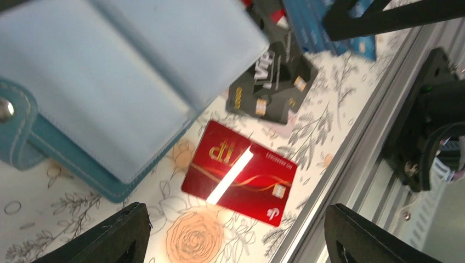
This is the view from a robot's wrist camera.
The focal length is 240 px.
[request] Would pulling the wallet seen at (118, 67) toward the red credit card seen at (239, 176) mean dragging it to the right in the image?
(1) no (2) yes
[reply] (2)
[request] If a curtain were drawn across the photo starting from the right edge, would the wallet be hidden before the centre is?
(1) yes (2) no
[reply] (2)
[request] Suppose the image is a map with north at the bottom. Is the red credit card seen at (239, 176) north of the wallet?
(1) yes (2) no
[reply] (1)
